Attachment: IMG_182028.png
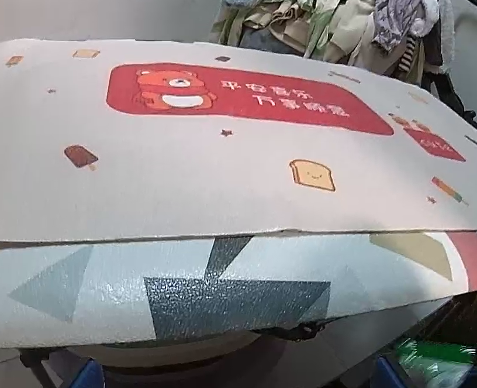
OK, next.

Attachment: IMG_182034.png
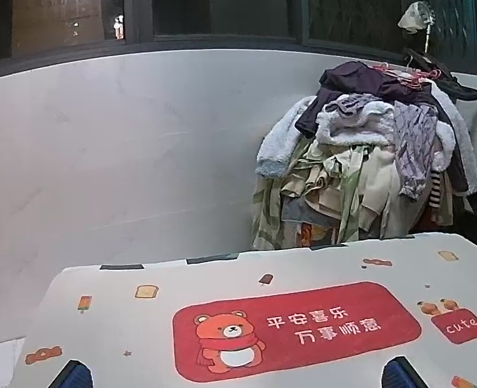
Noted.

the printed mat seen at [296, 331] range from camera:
0.500 m
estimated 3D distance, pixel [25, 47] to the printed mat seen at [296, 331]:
1.320 m
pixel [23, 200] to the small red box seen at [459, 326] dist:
1.273 m
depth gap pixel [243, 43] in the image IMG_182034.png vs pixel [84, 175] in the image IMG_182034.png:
0.192 m
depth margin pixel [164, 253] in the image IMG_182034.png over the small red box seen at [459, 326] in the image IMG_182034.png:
0.893 m
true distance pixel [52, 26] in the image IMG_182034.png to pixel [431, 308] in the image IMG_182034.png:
1.455 m
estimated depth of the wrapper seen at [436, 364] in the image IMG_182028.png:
0.180 m
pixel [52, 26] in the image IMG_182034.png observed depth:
1.131 m
